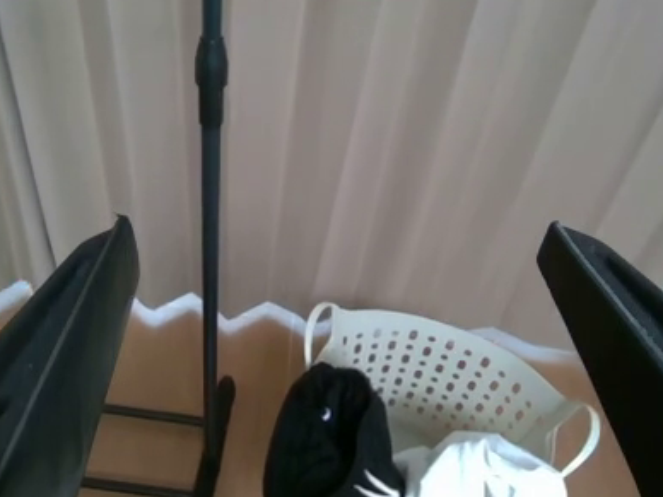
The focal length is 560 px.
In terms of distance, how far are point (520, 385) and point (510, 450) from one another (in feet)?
0.652

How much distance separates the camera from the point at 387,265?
1290 millimetres

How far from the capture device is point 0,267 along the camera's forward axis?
4.139 feet

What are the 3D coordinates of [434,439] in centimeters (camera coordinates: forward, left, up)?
(117.5, -21.7, -40.6)

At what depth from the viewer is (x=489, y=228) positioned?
1218 mm

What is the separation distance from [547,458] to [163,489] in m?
0.677

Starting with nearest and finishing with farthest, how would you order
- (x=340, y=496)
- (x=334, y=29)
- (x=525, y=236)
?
(x=340, y=496), (x=334, y=29), (x=525, y=236)

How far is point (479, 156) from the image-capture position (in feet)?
3.617

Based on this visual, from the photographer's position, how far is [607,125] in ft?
3.470

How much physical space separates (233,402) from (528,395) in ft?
1.975

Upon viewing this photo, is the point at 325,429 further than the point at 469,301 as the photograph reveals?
No

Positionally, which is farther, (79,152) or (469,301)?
(469,301)

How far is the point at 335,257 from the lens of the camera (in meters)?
1.261

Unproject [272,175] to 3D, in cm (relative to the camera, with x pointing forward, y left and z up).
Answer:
(114.3, 12.3, 15.0)

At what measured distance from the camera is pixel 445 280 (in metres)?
1.321

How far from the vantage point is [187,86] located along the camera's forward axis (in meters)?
1.027

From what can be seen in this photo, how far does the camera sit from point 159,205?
3.803 ft

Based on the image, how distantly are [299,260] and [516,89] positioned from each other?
57.3cm

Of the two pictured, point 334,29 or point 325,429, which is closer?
point 325,429

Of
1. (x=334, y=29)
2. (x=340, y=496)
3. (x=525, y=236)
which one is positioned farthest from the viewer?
(x=525, y=236)

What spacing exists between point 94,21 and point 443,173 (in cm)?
68.9

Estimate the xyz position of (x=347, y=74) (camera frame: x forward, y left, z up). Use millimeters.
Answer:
(989, -26, 305)

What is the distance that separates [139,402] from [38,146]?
21.97 inches
